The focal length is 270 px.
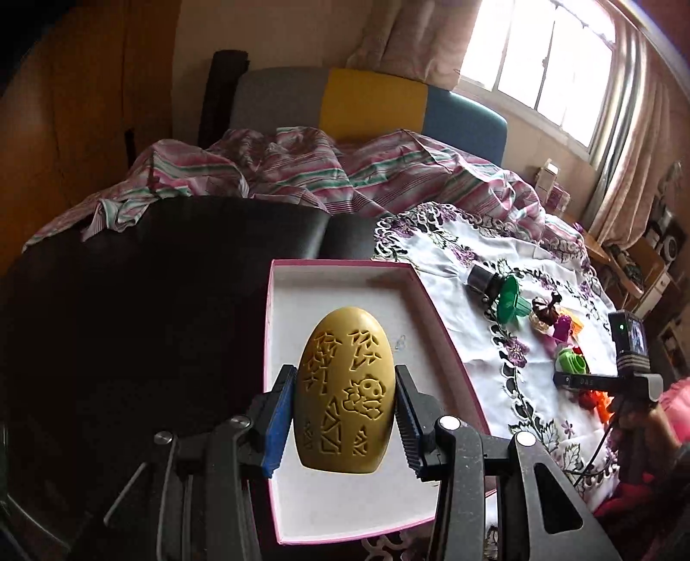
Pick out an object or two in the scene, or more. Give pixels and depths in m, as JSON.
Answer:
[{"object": "yellow carved egg", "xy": [345, 390], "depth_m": 0.096}]

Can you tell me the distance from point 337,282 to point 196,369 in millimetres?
203

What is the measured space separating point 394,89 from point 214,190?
73.8 cm

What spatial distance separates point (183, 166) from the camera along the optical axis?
54.0 centimetres

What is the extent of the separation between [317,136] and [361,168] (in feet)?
0.65

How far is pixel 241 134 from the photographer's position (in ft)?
2.61

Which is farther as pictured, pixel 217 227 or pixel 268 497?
pixel 217 227

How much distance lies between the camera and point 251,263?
362 mm

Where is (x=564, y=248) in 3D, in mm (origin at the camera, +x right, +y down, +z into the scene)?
(616, -149, 535)

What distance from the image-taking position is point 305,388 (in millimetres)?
100

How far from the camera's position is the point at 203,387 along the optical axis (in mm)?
222

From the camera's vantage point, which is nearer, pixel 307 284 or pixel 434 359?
pixel 434 359

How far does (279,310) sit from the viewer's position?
29.7 cm

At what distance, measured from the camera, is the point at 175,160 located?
53.5 centimetres

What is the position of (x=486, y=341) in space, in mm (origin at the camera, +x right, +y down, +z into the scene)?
(196, 55, 321)

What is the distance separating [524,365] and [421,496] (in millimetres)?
239

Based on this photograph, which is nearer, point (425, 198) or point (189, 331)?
point (189, 331)

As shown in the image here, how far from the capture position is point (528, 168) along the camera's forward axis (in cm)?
105.0
